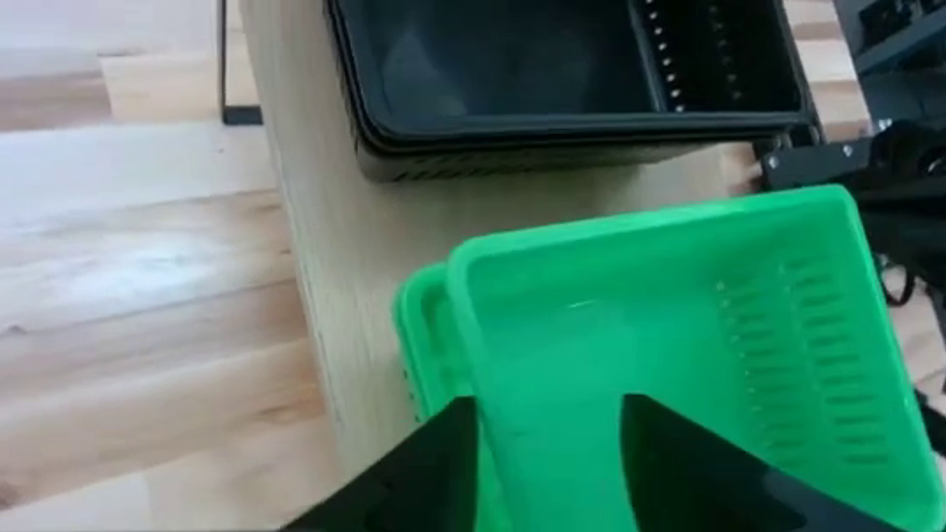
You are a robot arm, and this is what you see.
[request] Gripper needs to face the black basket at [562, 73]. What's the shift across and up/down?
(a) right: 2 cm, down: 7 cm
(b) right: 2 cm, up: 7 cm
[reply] b
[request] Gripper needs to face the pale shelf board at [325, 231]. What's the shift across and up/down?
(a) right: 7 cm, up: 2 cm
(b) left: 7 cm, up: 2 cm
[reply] b
